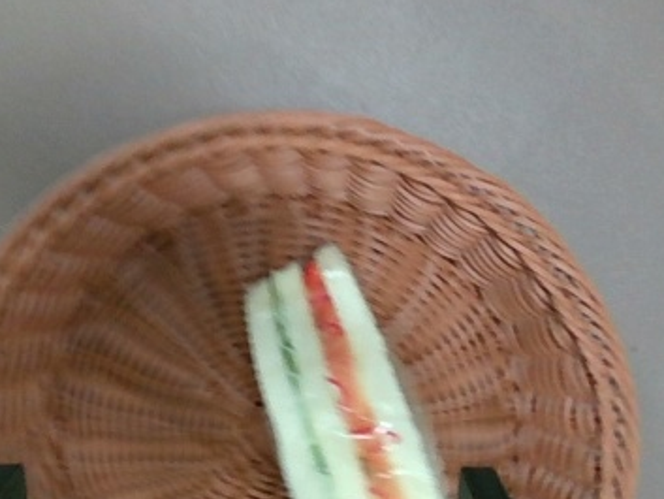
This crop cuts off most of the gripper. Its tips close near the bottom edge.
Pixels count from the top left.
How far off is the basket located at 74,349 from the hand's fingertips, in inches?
8 in
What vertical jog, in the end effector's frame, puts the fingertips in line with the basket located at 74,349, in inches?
Down by 1 in
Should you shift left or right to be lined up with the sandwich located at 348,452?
Right
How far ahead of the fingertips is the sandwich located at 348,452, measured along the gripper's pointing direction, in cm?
9 cm
